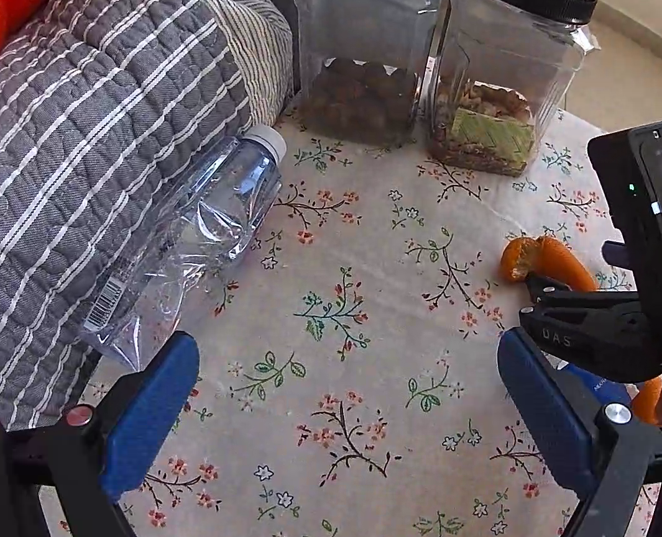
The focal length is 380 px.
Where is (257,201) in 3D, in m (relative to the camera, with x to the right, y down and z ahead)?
(-0.046, -0.041, 0.233)

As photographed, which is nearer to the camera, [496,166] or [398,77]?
[398,77]

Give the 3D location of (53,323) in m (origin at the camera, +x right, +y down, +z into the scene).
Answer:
(-0.157, 0.035, 0.174)

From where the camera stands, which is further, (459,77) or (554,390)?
(459,77)

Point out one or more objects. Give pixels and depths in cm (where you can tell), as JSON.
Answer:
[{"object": "flowered tablecloth", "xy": [357, 267], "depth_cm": 24.4}, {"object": "orange peel", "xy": [543, 257], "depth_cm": 23.2}, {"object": "crushed clear plastic bottle", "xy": [198, 242]}, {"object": "grey striped quilt", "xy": [40, 167], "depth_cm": 14.3}]

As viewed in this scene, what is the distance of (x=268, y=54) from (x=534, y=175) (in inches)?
9.19

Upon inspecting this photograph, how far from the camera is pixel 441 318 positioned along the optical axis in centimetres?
23.0

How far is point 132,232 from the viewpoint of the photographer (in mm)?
206

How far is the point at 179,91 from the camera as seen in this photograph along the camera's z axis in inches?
7.61

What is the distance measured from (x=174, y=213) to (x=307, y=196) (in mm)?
97

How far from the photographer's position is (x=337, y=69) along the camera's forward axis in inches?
9.57

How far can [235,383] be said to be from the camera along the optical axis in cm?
21.0

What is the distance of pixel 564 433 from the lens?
0.07 m

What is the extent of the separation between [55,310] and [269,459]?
14.4cm

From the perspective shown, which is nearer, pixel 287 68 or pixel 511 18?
pixel 511 18

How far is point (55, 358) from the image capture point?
0.598ft

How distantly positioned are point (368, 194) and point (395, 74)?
0.09 metres

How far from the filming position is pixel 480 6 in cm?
17.7
